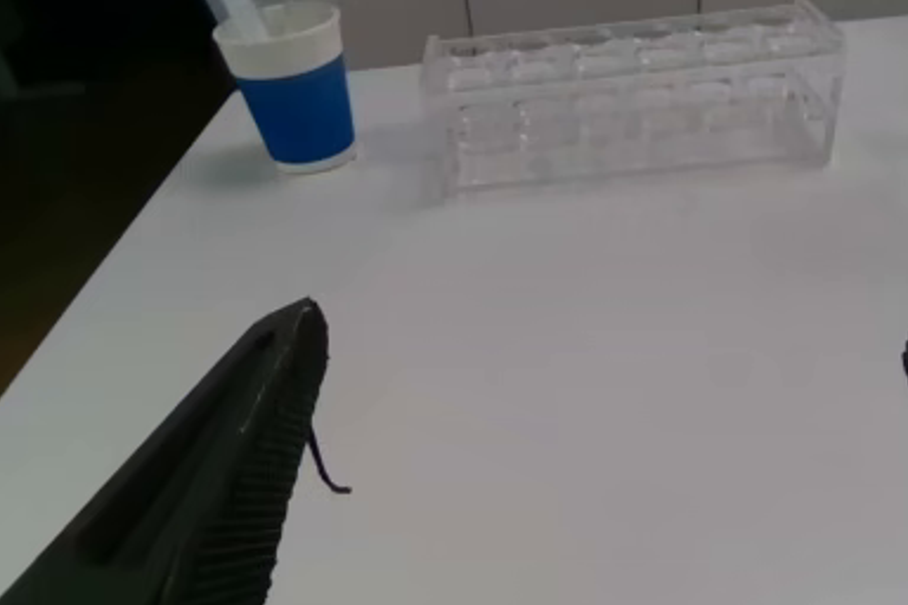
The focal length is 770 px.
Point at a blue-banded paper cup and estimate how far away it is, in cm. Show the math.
Pixel: (287, 67)
Edges: (274, 7), (294, 171)
Size in the image = sqrt((294 - 274)**2 + (171 - 7)**2) = 165 px
Actual size ~ 10.0 cm
Distance = focal length * actual size / size in the image = 770 * 10.0 / 165 = 46.7 cm
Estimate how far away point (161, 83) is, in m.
2.930
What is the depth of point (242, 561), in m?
0.085
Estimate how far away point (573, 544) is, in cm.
26.8
